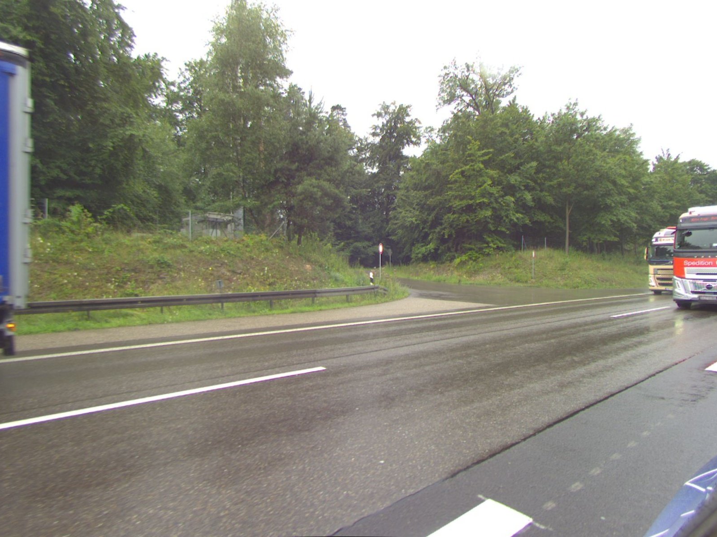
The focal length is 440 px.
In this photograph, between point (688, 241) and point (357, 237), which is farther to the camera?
point (357, 237)

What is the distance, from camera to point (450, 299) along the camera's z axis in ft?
67.2

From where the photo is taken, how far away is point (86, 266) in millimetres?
13783

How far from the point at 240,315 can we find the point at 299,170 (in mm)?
9756

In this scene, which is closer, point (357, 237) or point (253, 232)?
point (253, 232)

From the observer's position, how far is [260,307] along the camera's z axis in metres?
15.8

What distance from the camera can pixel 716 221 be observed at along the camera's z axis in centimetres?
1661

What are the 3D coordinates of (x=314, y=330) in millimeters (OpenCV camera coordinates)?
(-1033, 1406, 10387)

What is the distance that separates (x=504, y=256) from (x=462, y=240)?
19.8ft

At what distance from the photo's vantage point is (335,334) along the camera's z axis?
9.66 metres

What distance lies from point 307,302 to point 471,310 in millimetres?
6098

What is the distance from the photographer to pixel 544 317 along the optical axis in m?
13.7

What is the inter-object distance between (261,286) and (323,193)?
18.8ft

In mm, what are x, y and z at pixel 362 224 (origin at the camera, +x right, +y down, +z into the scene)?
(581, -6173, 65602)

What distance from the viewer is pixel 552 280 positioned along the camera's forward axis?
33699mm

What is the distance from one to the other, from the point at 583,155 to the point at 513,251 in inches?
385

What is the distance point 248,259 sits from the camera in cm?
1819

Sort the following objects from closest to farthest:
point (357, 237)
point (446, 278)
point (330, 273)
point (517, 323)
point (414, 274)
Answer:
point (517, 323), point (330, 273), point (446, 278), point (414, 274), point (357, 237)

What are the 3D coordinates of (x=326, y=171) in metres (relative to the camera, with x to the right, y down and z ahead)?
(-1.59, -4.56, 21.65)

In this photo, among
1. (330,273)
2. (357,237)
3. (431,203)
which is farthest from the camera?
(357,237)

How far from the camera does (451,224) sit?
40.3 metres

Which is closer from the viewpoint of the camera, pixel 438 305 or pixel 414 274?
pixel 438 305

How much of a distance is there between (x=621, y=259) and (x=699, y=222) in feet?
98.9
